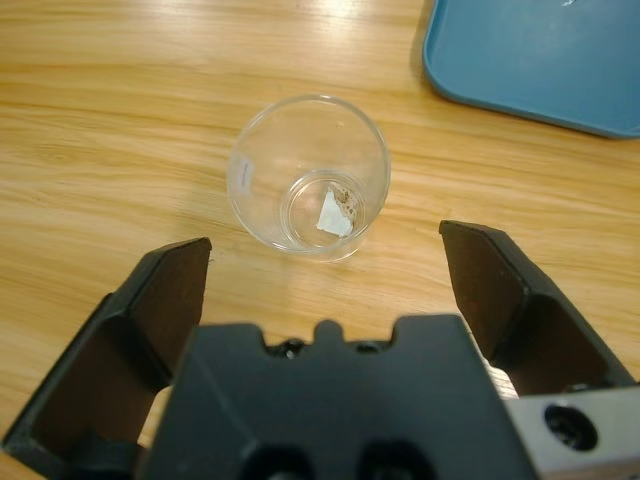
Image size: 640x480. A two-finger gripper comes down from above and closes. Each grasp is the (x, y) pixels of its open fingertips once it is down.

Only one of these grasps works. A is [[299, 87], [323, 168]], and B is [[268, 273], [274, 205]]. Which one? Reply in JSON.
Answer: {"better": "A", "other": "slips"}

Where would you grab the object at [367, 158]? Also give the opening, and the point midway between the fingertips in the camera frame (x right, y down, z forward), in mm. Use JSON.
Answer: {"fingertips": [[243, 256], [300, 221]], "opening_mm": 39, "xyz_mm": [-31, -12, 168]}

